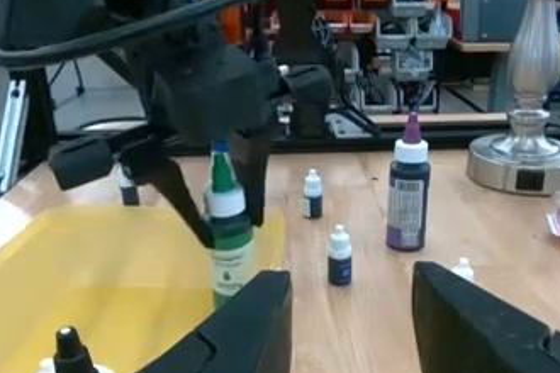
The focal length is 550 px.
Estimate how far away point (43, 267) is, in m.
0.40
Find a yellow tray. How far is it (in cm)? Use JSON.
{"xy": [102, 270], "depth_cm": 43.5}
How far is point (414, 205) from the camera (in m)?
0.47
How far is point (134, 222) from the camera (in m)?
0.42
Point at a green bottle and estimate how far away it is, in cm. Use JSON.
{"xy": [226, 209], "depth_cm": 35.9}
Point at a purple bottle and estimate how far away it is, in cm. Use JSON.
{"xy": [408, 178], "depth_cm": 45.8}
